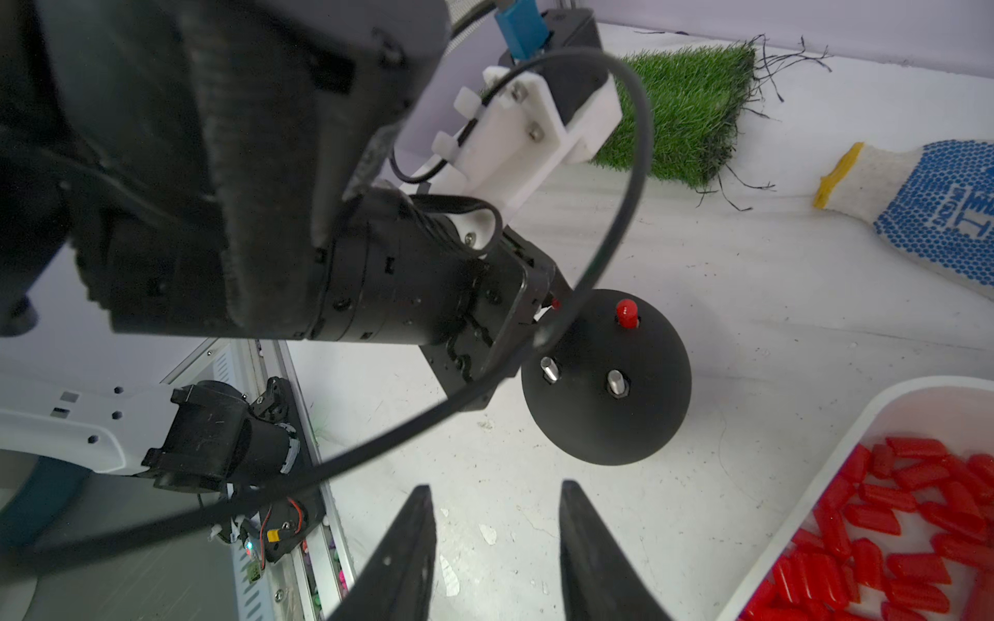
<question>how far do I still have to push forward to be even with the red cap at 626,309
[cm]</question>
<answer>12.2 cm.</answer>
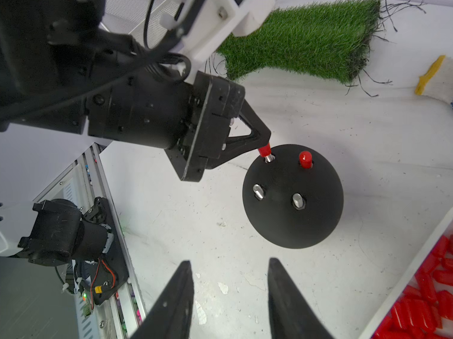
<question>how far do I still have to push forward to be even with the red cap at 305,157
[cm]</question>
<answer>11.5 cm.</answer>
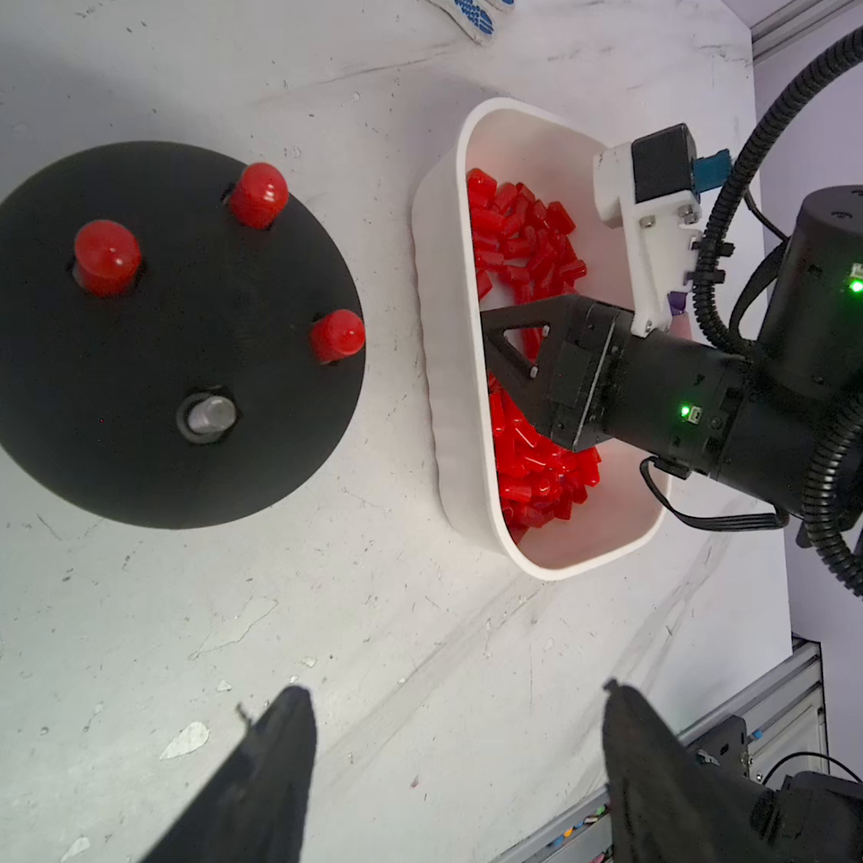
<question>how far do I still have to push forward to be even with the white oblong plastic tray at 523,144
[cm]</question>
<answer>29.4 cm.</answer>
